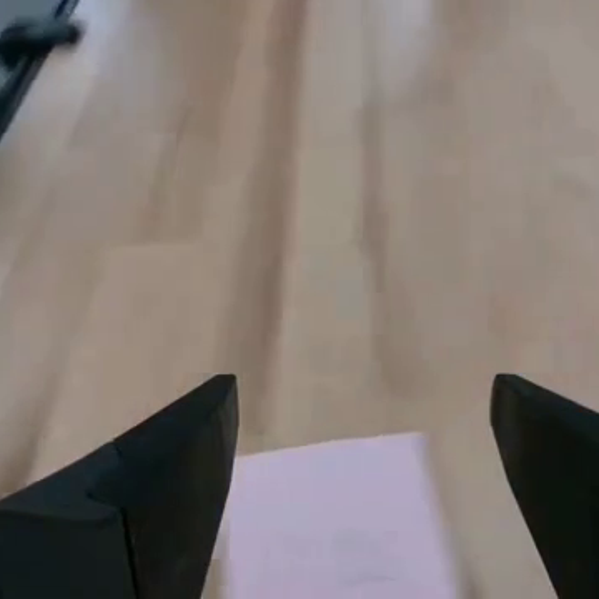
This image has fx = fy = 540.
In which direction and by how much should the end effector translate sideways to align with the pink notepad located at (x=336, y=538)? Give it in cm. Return JSON. Count right as positive.
Answer:
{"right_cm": -0.2}
Up or down in the image to point at the pink notepad located at (x=336, y=538)? Return JSON.
Answer:
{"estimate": "down"}
Determine if the end effector, advanced 8 cm along its pointing direction, would still be short of the pink notepad located at (x=336, y=538). Return JSON.
Answer:
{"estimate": false}
